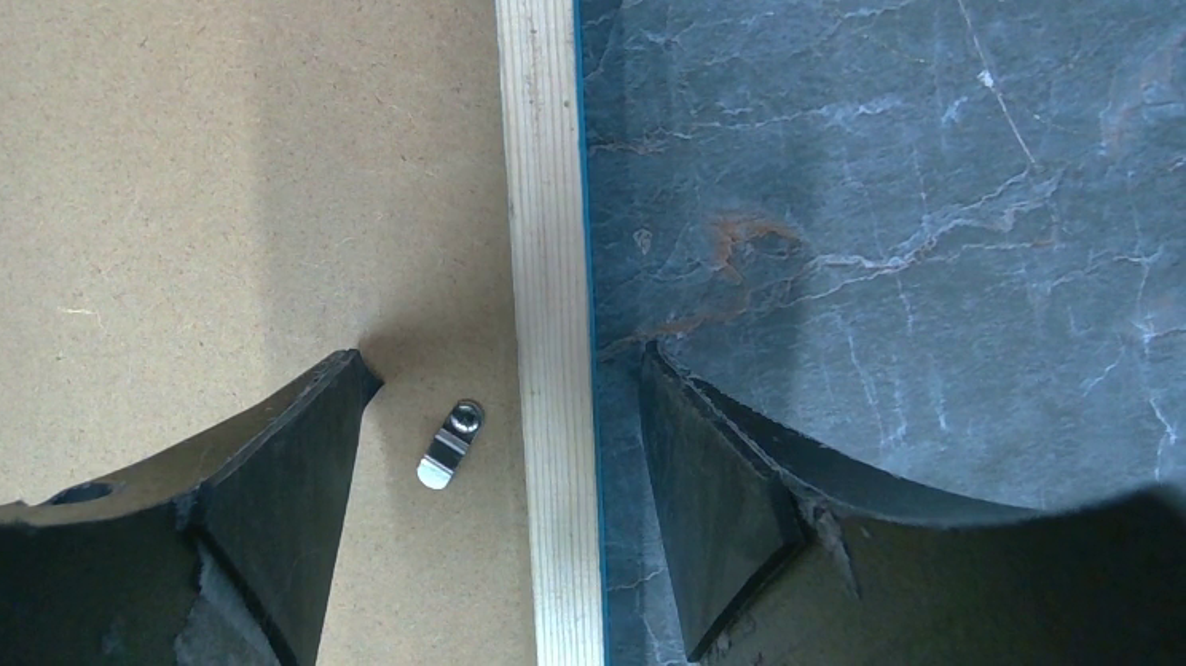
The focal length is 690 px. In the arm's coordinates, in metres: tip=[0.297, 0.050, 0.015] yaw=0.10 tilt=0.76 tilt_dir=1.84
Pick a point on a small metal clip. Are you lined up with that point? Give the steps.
Small metal clip: at (445, 443)
Going straight down, the gripper lands at: (503, 357)
Offset right in the picture ≈ -0.013 m
Offset up in the picture ≈ -0.021 m
Picture right, in the arm's axes = (cos(yaw), sin(yaw)) = (cos(0.10), sin(0.10)) = (0.995, 0.100)
Picture up, in the arm's axes = (-sin(yaw), cos(yaw)) = (-0.100, 0.995)
Move = offset right × picture right + offset up × picture up = -0.013 × (0.995, 0.100) + (-0.021) × (-0.100, 0.995) = (-0.011, -0.022) m
Target = tip + move = (0.297, 0.050) + (-0.011, -0.022) = (0.286, 0.028) m
Length of the move = √((-0.011)² + (-0.022)²) = 0.025 m
Lined up (within 0.02 m)? 0.025 ≥ 0.02, so no
